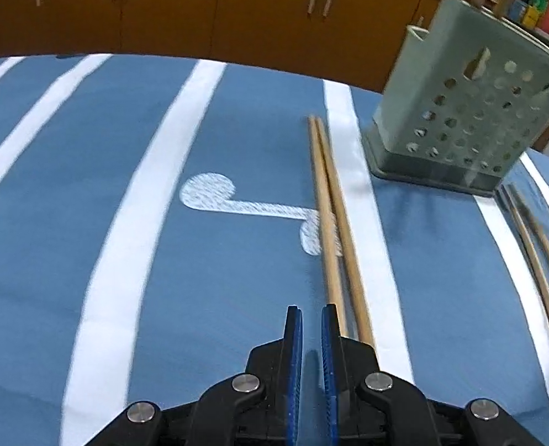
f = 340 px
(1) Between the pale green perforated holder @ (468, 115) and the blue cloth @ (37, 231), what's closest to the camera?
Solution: The blue cloth.
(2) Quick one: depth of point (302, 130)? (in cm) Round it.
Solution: 26 centimeters.
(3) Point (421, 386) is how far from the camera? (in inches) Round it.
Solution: 6 inches.
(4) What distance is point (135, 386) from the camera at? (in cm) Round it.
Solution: 12 centimeters.
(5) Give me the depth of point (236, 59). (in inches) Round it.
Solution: 49 inches.
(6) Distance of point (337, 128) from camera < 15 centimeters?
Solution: No.
